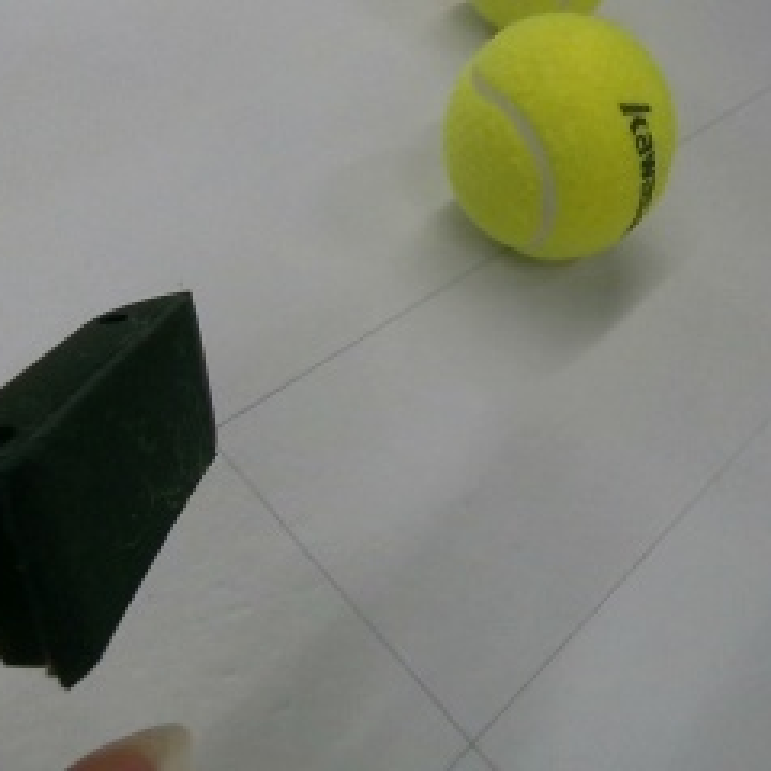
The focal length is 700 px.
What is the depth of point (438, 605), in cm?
15.1
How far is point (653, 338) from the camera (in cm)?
20.6
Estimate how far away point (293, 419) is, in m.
0.17
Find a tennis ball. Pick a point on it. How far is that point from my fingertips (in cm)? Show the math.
Where the fingertips would meet: pixel (509, 355), depth: about 10.8 cm
Tennis ball: pixel (560, 120), depth: about 16.9 cm
Ahead = object depth - fingertip depth = 16.9 - 10.8 = 6.1 cm
Right of the fingertips: about 1.5 cm
Down from the fingertips: about -6.0 cm
Total distance = sqrt(ahead^2 + right^2 + down^2) = sqrt(6.1^2 + 1.5^2 + (-6.0)^2) = 8.7 cm
